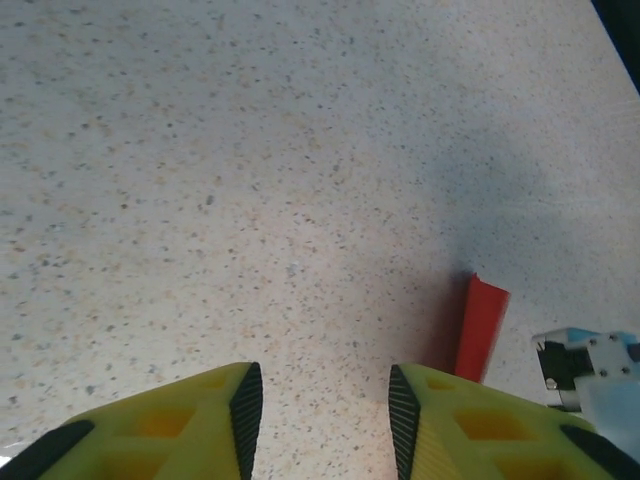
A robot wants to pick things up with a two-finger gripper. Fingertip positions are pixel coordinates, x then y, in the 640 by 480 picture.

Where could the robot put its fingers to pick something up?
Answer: [[444, 375], [484, 275]]

